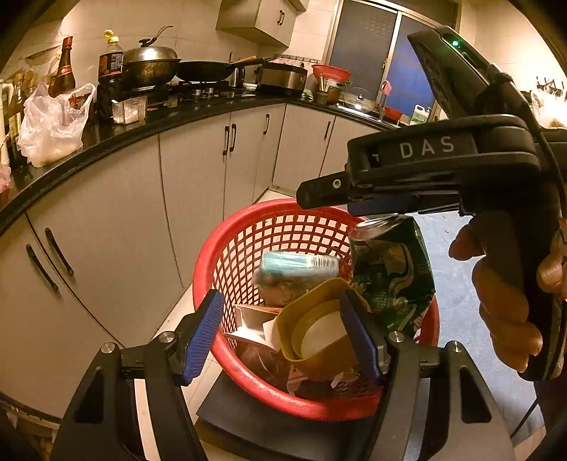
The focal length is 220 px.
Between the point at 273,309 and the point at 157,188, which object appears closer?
the point at 273,309

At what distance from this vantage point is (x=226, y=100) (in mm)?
753

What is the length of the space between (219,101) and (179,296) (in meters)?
0.85

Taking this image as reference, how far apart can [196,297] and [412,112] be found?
7.244ft

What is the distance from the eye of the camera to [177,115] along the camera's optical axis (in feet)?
1.58

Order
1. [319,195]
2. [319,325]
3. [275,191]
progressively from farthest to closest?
[275,191] → [319,325] → [319,195]

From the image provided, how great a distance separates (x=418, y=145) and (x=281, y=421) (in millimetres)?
302

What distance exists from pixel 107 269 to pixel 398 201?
61.7cm

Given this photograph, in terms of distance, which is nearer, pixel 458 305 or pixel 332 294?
pixel 332 294

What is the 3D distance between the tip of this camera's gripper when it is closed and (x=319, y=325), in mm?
51

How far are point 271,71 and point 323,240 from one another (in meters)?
1.48

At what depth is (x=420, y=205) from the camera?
14.4 cm

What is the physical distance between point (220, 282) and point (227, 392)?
0.17m

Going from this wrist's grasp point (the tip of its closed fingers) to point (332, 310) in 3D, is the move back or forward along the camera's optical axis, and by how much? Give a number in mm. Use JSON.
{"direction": "forward", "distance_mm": 32}

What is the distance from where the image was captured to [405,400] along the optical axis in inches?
1.68

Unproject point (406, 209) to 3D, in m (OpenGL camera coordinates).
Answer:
(0.098, 0.021, -0.151)

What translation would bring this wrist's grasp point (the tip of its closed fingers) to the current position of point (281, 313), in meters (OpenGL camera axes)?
(0.000, -0.024, -0.029)

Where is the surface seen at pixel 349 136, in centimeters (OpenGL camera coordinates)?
(46.6, 68.6, -133.0)

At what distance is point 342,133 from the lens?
4.383ft

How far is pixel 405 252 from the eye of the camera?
0.525ft

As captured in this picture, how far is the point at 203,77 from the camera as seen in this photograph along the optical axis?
0.77m

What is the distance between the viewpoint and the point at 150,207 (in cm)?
54.1

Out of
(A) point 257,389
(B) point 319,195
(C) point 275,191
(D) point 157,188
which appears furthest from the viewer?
(C) point 275,191

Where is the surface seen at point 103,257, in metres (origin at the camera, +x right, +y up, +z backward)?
(-0.442, -0.053, -0.405)

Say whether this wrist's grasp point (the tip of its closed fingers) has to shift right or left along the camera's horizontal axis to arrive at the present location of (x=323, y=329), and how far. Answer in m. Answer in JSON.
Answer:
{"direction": "right", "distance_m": 0.031}

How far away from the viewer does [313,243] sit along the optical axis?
25.5 centimetres

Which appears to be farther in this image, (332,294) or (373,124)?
(373,124)
